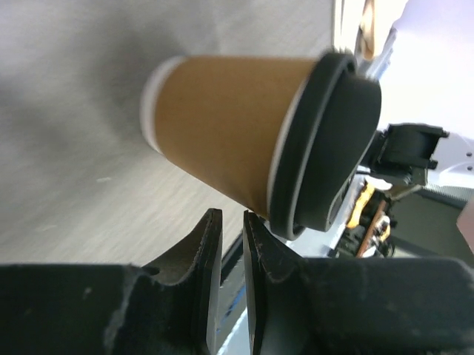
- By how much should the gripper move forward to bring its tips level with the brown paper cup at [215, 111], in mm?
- 19 millimetres
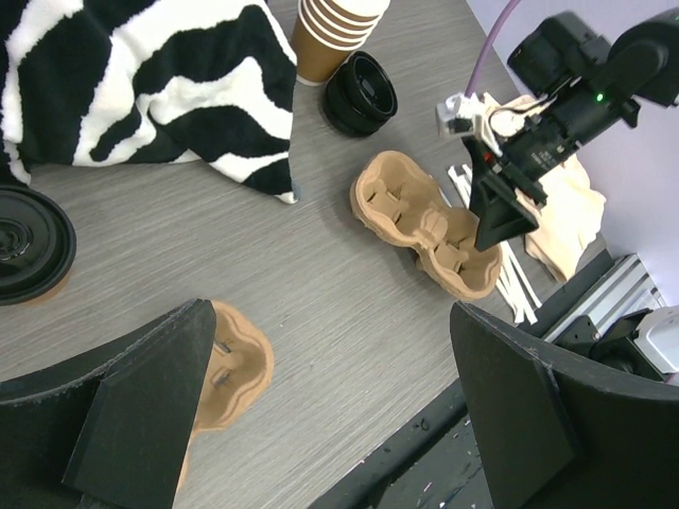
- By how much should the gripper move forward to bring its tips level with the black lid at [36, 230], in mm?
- 123 millimetres
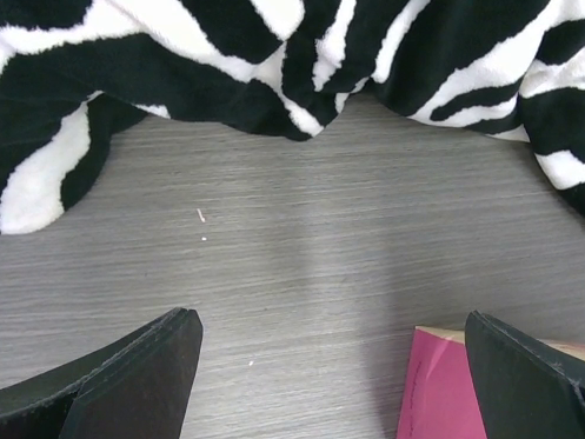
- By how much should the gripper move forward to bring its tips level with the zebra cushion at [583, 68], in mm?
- 208 millimetres
